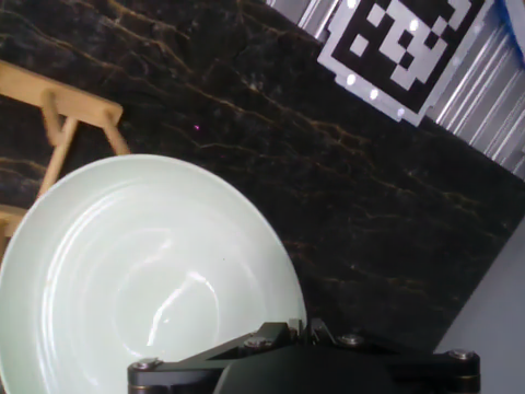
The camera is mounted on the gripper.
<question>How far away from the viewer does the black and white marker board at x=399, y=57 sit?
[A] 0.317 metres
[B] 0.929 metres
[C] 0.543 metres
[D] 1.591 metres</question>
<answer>C</answer>
